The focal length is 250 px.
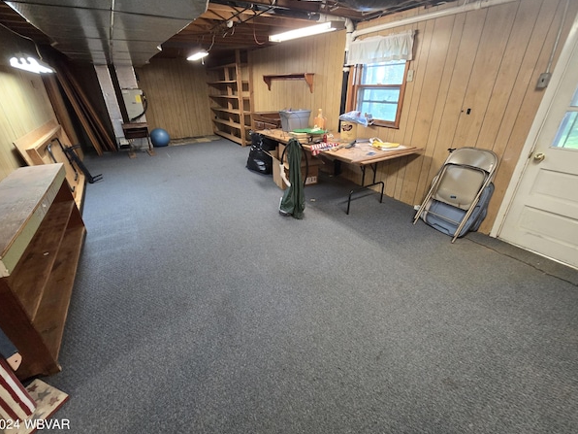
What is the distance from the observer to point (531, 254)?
240 cm

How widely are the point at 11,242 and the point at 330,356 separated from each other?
171 cm

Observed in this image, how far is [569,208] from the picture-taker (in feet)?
7.08

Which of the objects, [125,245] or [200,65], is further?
[200,65]

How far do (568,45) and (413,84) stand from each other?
1.30m

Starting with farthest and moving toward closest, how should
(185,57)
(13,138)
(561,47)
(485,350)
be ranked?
(185,57)
(13,138)
(561,47)
(485,350)

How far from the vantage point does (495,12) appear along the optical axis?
222cm

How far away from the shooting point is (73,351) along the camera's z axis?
5.10ft

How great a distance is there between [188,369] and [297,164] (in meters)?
2.15

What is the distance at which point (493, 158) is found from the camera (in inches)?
97.2

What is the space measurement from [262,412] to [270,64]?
6.05 m

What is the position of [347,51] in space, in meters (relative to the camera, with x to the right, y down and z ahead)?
(0.84, -2.35, 3.55)

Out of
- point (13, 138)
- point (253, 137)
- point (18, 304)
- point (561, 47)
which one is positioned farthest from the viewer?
point (253, 137)

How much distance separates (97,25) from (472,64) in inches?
140

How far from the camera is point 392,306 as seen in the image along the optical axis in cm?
186

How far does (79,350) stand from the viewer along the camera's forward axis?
1.56 metres

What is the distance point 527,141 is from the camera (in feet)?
7.43

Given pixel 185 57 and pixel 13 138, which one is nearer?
pixel 13 138

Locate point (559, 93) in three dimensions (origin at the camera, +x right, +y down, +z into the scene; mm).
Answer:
(2207, -1007, 2026)

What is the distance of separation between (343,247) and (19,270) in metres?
2.51

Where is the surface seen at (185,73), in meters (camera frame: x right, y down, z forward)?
(-3.09, -4.31, 7.53)

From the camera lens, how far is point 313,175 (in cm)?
413

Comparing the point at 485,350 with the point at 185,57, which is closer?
the point at 485,350
